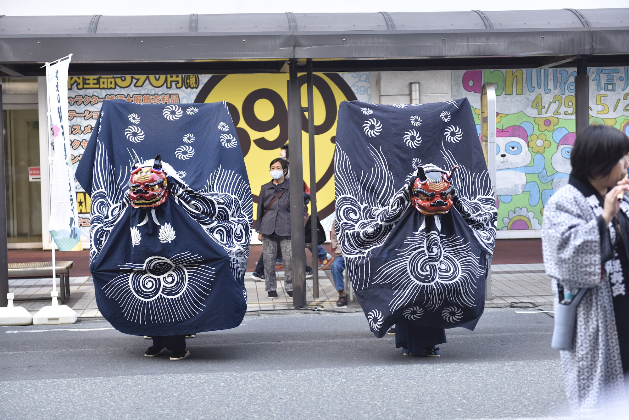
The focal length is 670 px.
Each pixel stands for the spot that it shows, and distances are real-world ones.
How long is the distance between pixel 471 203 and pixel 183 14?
27.4 ft

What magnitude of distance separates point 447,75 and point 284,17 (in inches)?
199

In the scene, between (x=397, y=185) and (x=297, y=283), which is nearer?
(x=397, y=185)

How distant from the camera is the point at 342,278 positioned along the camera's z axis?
25.6ft

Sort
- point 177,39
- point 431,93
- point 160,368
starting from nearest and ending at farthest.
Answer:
point 160,368 < point 177,39 < point 431,93

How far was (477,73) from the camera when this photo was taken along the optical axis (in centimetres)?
1288

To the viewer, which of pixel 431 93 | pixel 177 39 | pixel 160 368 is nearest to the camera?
pixel 160 368

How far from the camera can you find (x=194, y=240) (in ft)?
18.2

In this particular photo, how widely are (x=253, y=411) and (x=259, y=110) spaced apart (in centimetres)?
880

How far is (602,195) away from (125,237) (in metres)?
3.88

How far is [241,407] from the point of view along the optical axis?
438 cm

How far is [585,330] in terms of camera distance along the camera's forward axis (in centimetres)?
282

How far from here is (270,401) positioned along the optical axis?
448 centimetres

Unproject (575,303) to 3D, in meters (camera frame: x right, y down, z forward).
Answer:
(1.10, 0.39, 2.82)

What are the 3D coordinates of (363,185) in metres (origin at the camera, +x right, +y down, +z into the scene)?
(0.42, -0.21, 5.75)

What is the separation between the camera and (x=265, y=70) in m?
8.34

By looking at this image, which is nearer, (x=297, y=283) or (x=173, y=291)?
(x=173, y=291)

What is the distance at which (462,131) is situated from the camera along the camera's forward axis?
5.93m

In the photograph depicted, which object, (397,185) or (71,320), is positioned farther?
(71,320)

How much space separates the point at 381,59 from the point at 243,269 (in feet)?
11.4

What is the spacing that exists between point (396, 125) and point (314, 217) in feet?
7.50

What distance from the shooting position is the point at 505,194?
1292cm

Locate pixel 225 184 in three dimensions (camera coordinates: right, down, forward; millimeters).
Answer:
(-797, -231, 5996)
